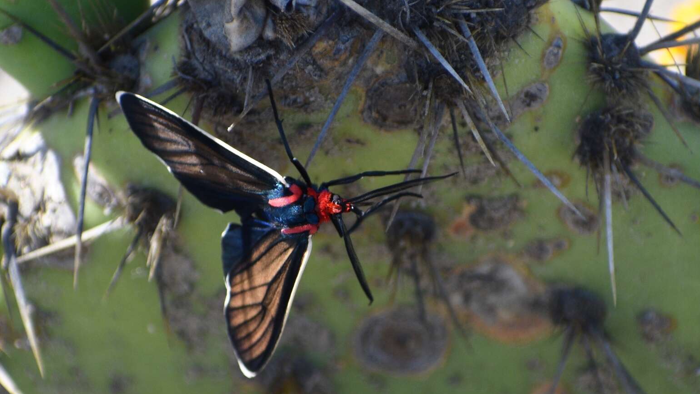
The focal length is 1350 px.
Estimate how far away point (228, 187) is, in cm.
13.3
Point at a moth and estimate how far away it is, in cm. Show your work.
Pixel: (262, 218)
Opposite edges: (125, 92), (368, 299)
Apparent span = √((368 − 125)² + (299 − 92)²) = 319 px
Physical span ≈ 3.1 cm
Depth = focal length × physical span ÷ apparent span = 1350 × 3.1 ÷ 319 = 13.1 cm
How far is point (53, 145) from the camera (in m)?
0.150
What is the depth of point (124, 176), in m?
0.146
